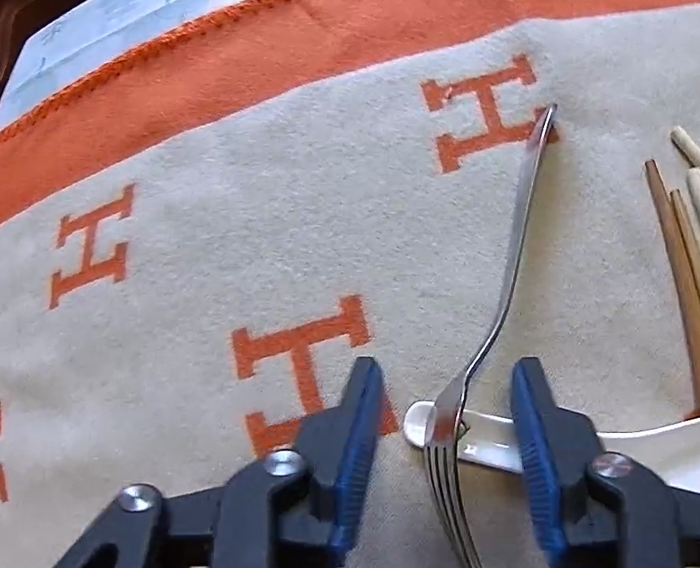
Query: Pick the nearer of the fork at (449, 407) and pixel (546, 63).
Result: The fork at (449, 407)
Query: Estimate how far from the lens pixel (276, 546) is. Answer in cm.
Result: 6.6 centimeters
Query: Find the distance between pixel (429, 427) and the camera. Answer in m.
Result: 0.134 meters
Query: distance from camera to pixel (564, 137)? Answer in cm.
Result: 16.0 centimeters
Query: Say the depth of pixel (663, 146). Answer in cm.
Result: 14.9 centimeters
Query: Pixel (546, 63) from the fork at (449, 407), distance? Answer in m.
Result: 0.139 meters
